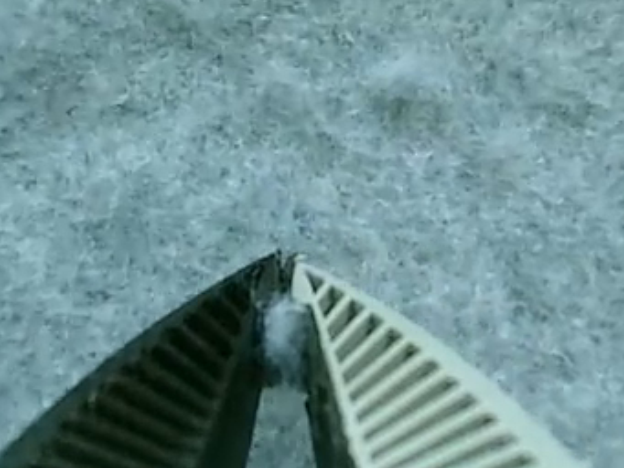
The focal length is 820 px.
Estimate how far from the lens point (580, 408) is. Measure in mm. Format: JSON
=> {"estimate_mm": 128}
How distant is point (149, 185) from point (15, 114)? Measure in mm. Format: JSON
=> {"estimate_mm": 24}
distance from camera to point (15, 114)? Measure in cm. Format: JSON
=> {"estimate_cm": 13.2}
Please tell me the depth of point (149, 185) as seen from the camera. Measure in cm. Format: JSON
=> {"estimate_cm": 13.1}
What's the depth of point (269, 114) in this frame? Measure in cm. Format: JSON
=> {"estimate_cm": 12.9}
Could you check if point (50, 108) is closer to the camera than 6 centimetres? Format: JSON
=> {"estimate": false}
